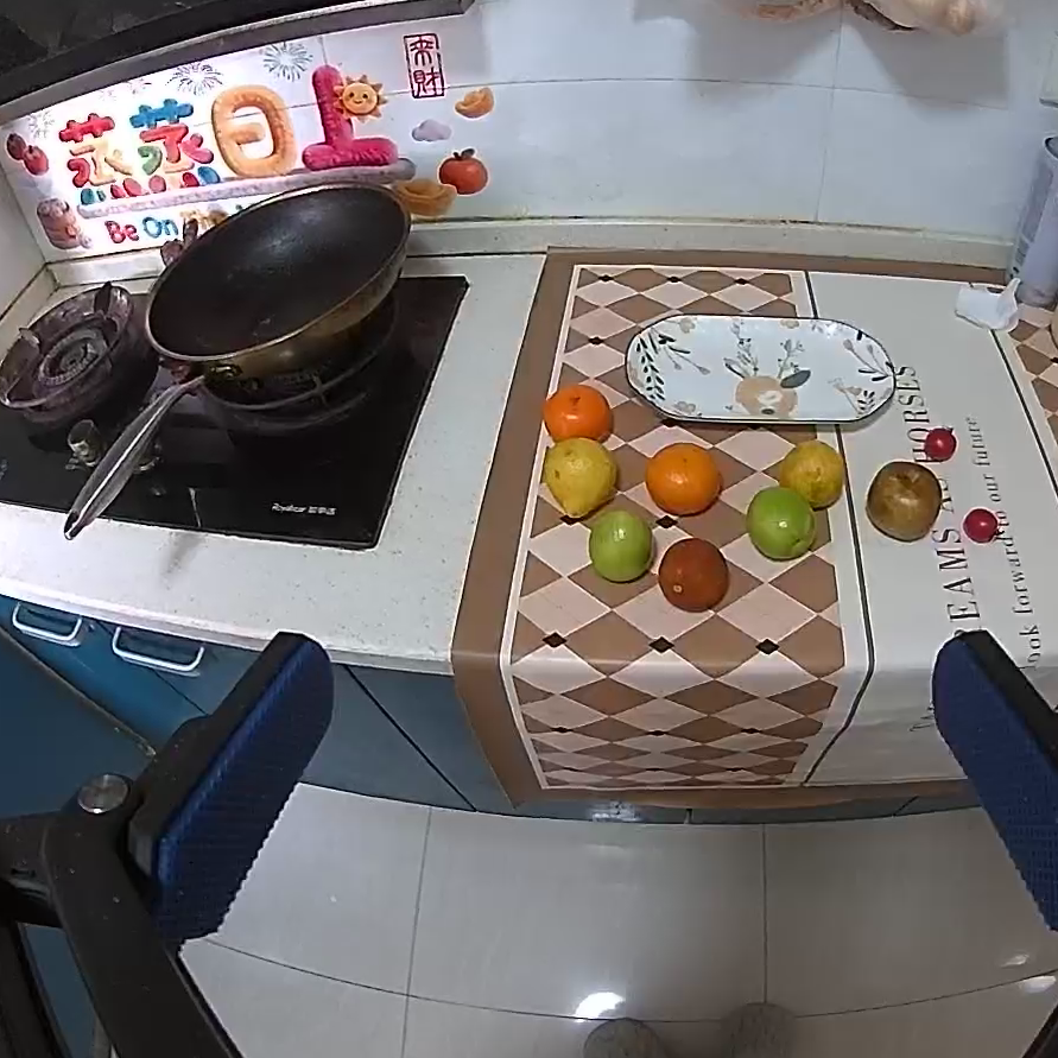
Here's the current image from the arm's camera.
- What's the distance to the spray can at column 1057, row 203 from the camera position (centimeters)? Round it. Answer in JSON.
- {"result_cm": 74}
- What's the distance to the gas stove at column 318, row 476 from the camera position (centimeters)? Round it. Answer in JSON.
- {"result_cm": 67}
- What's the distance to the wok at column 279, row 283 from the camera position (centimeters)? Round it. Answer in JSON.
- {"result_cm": 78}
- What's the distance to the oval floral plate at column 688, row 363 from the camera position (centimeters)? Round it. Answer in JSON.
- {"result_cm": 76}
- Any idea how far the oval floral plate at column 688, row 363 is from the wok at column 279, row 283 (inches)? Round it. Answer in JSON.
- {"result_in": 19}
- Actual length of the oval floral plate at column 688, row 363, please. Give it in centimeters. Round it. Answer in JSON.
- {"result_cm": 28}
